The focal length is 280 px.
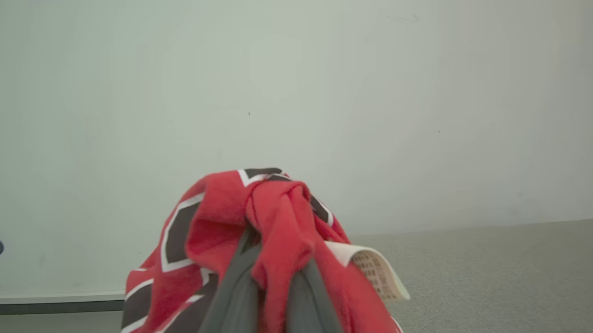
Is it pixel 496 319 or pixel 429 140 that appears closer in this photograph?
pixel 496 319

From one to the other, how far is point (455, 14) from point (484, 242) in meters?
0.586

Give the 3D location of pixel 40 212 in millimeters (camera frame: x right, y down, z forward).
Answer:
(-704, 122, 677)

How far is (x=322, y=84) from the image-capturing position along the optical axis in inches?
29.16

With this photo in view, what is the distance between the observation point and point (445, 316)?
33.5 cm

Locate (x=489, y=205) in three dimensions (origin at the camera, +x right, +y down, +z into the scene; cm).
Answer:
(62.1, 12.7, 90.1)

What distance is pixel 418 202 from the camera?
86.0 centimetres

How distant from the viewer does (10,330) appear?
656mm

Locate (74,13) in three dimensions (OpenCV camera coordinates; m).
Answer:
(-0.508, -0.354, 0.610)

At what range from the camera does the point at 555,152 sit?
2.953 ft

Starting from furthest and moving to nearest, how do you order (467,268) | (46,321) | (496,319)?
(46,321), (467,268), (496,319)

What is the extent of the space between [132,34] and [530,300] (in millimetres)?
899

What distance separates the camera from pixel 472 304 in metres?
0.352

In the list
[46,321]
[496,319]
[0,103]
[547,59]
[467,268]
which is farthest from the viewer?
[547,59]

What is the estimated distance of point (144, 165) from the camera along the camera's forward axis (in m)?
0.704

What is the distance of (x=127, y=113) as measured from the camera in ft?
2.208

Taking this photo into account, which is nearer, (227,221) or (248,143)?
(227,221)

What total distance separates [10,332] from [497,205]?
1.537m

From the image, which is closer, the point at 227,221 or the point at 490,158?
the point at 227,221

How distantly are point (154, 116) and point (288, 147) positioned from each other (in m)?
0.357

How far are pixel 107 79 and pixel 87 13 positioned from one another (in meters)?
0.147

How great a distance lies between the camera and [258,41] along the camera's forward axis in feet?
2.275

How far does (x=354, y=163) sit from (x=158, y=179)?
54.6 centimetres
